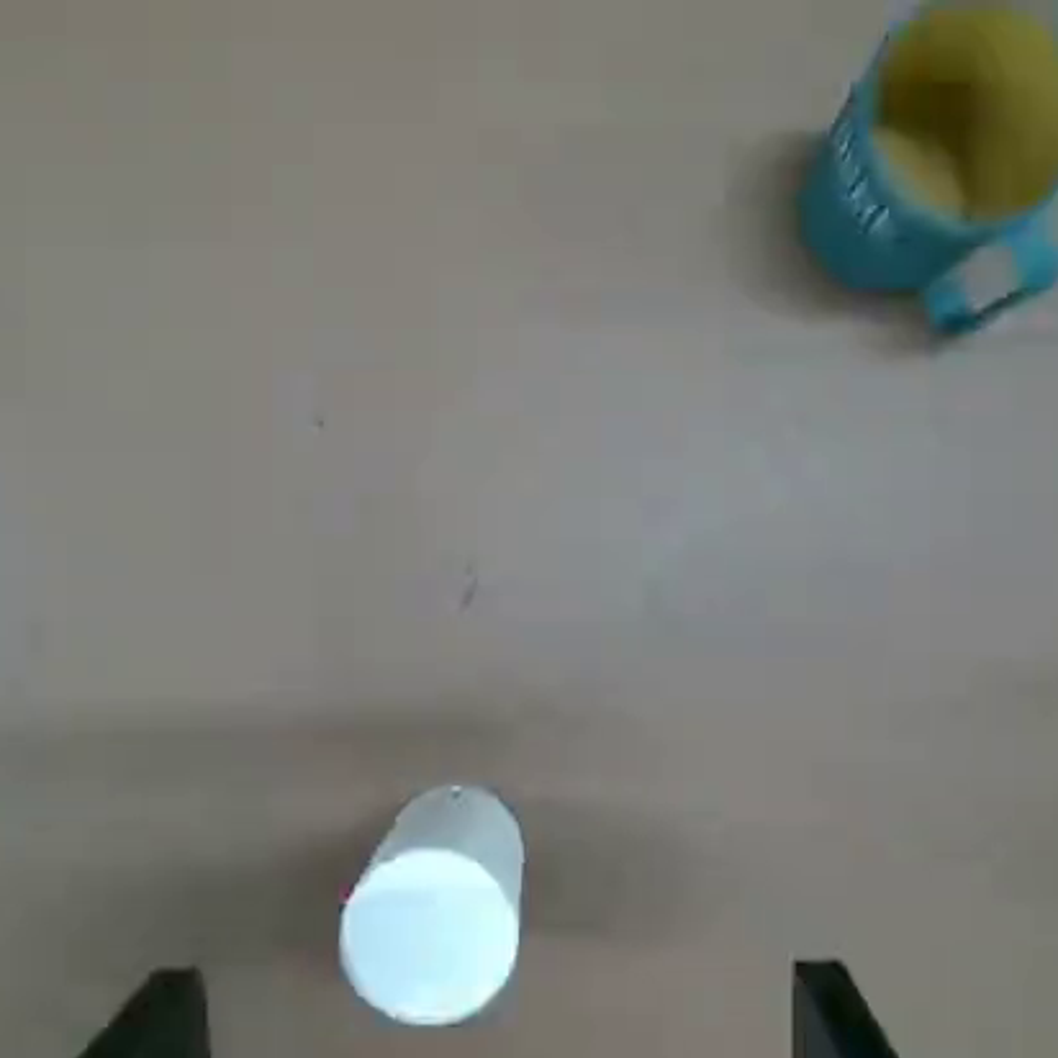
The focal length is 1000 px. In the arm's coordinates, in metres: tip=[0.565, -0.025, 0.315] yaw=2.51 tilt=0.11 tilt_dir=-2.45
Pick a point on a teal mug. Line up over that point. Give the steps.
Teal mug: at (951, 145)
Going straight down, the gripper lands at: (529, 734)
Gap right in the picture ≈ 0.179 m
Gap up in the picture ≈ 0.253 m
Picture right, in the arm's axes = (cos(yaw), sin(yaw)) = (cos(2.51), sin(2.51)) = (-0.807, 0.590)
Picture up, in the arm's axes = (-sin(yaw), cos(yaw)) = (-0.590, -0.807)
Move = gap right × picture right + gap up × picture up = 0.179 × (-0.807, 0.590) + 0.253 × (-0.590, -0.807) = (-0.294, -0.099) m
Target = tip + move = (0.565, -0.025) + (-0.294, -0.099) = (0.271, -0.124) m
Length of the move = √((-0.294)² + (-0.099)²) = 0.310 m
Lined up already (within 0.02 m)? 0.310 ≥ 0.02, so no
